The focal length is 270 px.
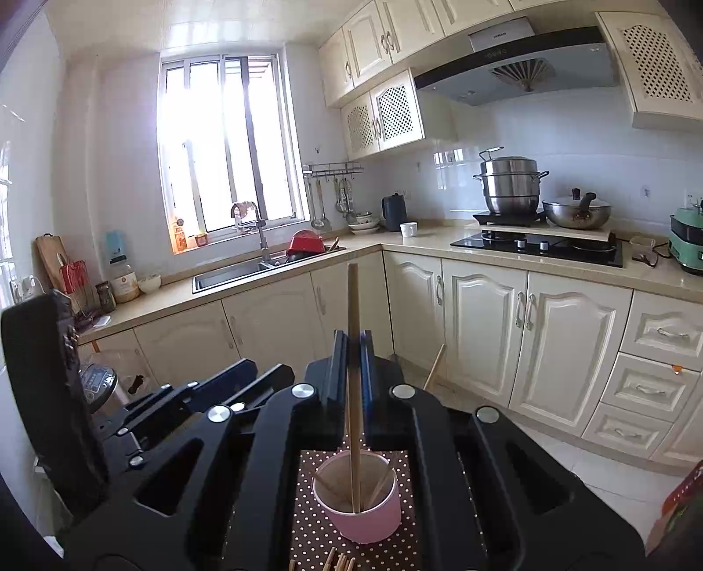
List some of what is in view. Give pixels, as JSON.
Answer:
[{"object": "wooden chopstick", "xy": [354, 374]}, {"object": "cup", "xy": [365, 505]}, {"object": "mat", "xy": [317, 540]}]

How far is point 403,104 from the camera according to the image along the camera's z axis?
1.453 metres

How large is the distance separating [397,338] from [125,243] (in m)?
1.779

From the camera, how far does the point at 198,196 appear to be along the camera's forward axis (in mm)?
1529

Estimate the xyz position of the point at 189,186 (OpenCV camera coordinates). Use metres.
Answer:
(-1.090, -0.581, 1.507)

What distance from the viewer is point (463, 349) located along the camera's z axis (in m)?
1.157

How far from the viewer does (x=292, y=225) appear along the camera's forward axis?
77.86 inches

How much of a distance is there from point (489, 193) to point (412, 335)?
862 mm

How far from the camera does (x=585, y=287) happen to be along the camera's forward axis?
2.073 ft

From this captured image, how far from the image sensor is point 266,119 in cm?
182.8

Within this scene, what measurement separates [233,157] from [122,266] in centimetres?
109.0

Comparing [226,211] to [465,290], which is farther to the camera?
[226,211]

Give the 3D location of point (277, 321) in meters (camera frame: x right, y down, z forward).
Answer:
(-0.351, 0.221, 1.215)

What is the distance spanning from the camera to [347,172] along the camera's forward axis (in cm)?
215.2

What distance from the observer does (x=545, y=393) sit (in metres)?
0.802

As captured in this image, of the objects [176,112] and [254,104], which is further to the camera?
[254,104]

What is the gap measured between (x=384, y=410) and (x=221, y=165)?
6.553ft

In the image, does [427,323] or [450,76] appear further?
[427,323]
